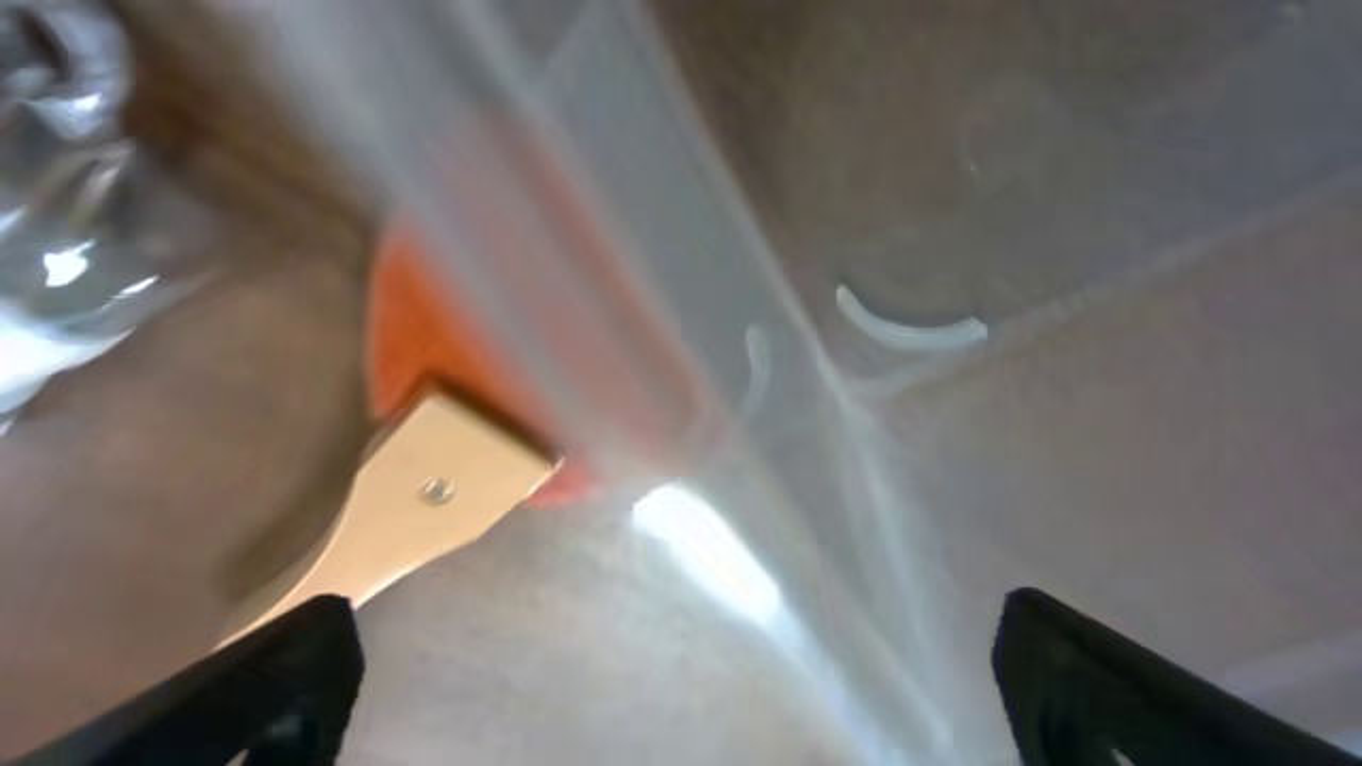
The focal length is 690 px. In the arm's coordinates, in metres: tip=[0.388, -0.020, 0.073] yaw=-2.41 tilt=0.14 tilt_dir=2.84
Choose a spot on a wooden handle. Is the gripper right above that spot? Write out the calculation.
Wooden handle: at (452, 471)
Going straight down, the gripper lands at: (655, 338)
Error right in the image ≈ -0.049 m
Error up in the image ≈ -0.028 m
Image right, in the arm's axes = (cos(yaw), sin(yaw)) = (cos(-2.41), sin(-2.41)) = (-0.744, -0.668)
Image up, in the arm's axes = (-sin(yaw), cos(yaw)) = (0.668, -0.744)
Move = error right × image right + error up × image up = -0.049 × (-0.744, -0.668) + (-0.028) × (0.668, -0.744) = (0.018, 0.054) m
Goal = tip + move = (0.388, -0.020) + (0.018, 0.054) = (0.406, 0.034) m
Distance to move = √(0.018² + 0.054²) = 0.057 m
Lined up (within 0.02 m)? 0.057 ≥ 0.02, so no
